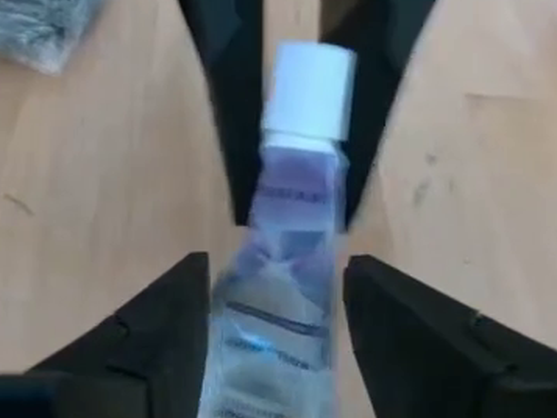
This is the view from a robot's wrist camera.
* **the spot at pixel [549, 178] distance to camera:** 22 centimetres.
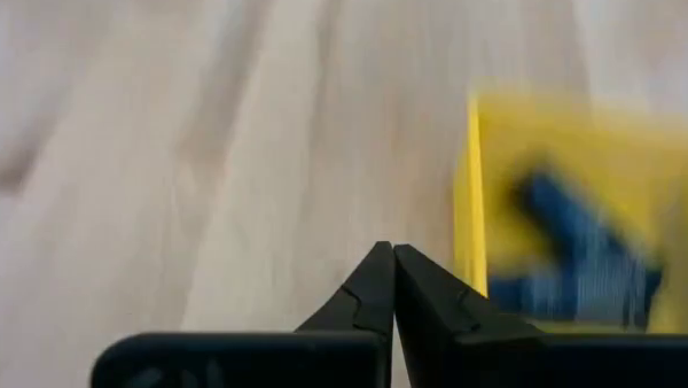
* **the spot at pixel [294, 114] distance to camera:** 22 centimetres.
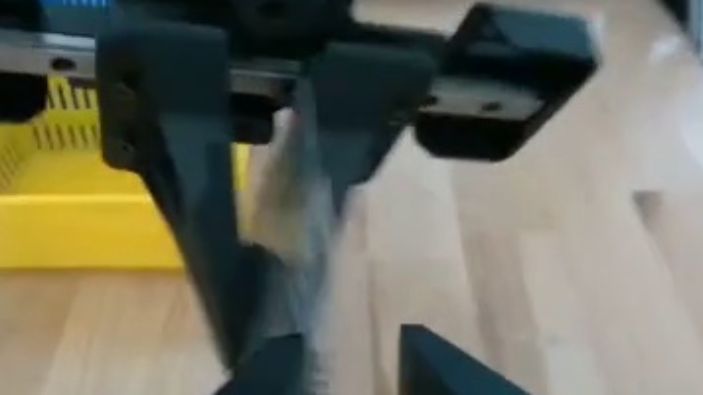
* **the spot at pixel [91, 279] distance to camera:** 30 centimetres.
